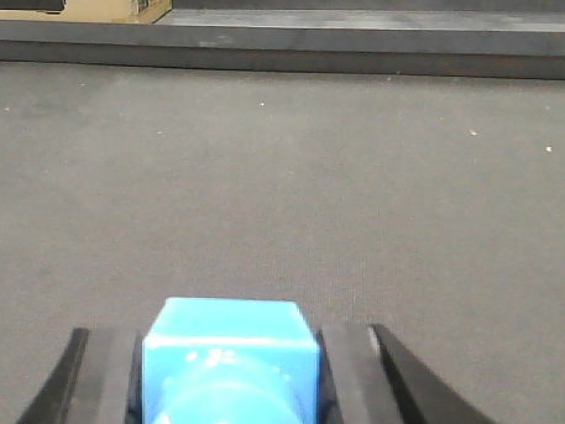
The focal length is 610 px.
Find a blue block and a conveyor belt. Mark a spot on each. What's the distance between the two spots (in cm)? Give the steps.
Blue block: at (229, 356), depth ≈ 10.4 cm
Conveyor belt: at (226, 177), depth ≈ 79.2 cm
Gap in the image plane ≈ 6.2 cm
Depth gap = 79.2 - 10.4 = 68.8 cm
Total distance = √(gap in the image plane² + depth gap²) = √(6.2² + 68.8²) = 69.1 cm
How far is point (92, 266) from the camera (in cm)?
66.0
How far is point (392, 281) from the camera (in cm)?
62.3
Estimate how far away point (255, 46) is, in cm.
102.4
